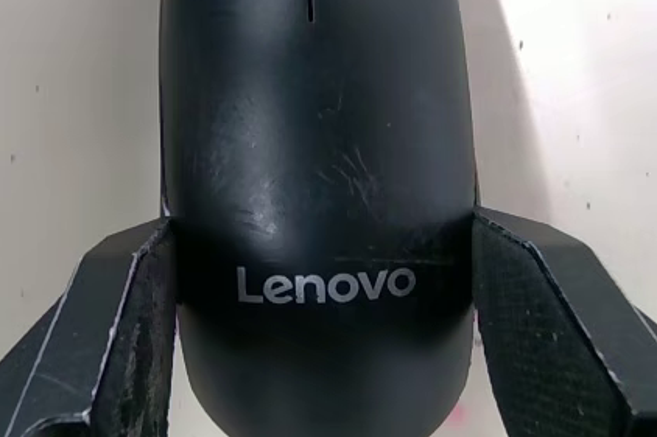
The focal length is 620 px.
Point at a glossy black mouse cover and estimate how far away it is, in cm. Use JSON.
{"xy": [316, 108], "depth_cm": 9.3}
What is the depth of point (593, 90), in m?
0.132
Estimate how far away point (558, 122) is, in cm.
13.0
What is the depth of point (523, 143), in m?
0.129
